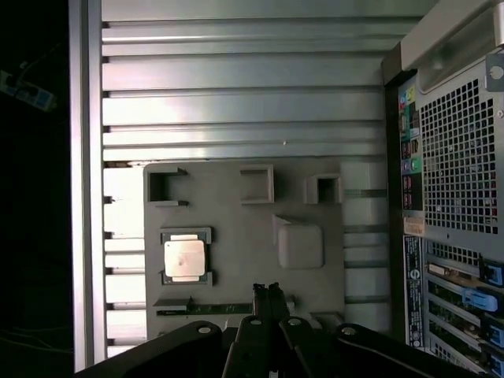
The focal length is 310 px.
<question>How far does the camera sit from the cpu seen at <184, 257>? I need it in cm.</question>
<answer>Approximately 32.6 centimetres.</answer>
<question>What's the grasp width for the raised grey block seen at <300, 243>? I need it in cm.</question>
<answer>Around 2.9 centimetres, I'd say.</answer>
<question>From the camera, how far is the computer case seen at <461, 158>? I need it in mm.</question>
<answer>It's about 240 millimetres away.</answer>
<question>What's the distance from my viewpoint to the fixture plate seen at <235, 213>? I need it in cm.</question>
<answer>I'd say 34.1 centimetres.</answer>
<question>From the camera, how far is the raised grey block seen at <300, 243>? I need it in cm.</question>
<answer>Looks like 20.2 centimetres.</answer>
